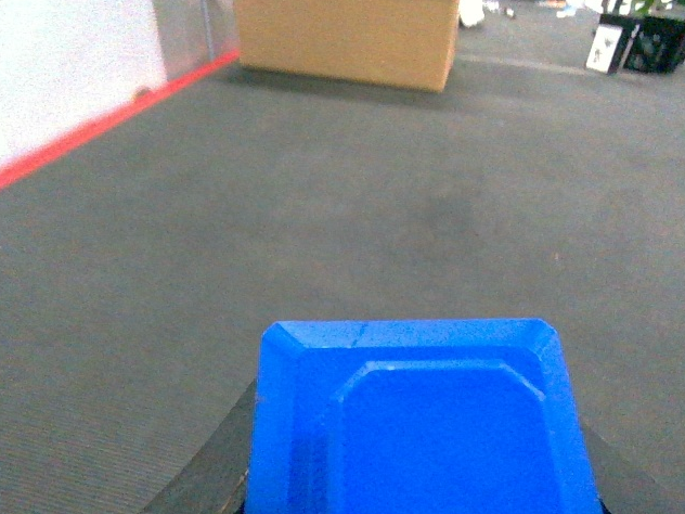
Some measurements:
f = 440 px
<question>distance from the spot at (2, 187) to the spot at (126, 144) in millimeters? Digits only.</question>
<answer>168</answer>
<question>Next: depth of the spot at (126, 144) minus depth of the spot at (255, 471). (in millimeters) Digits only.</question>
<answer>600</answer>
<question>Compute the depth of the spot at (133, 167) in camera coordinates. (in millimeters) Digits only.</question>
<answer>602</answer>
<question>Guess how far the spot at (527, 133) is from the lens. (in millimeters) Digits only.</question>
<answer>769</answer>
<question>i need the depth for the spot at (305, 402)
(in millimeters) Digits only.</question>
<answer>63</answer>
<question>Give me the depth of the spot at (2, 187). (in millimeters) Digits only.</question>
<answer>549</answer>
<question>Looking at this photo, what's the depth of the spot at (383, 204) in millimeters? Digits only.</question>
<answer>545</answer>
